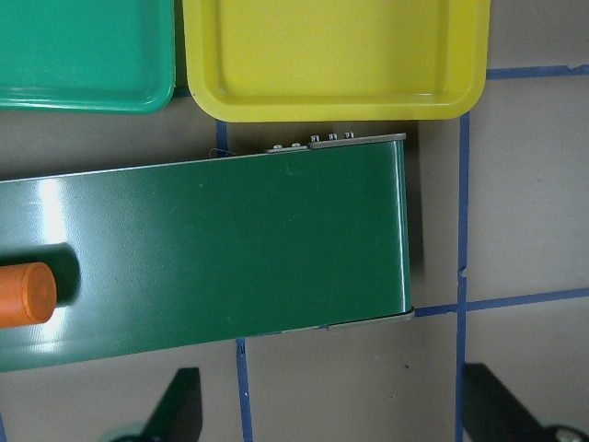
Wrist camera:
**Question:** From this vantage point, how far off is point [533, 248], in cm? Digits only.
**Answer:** 45.7

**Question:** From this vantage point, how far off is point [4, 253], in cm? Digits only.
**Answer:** 32.7

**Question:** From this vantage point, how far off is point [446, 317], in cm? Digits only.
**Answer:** 45.9

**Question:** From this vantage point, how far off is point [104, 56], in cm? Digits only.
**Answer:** 36.9

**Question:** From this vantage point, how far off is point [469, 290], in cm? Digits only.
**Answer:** 45.7

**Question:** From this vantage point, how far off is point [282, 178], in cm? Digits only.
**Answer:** 34.1

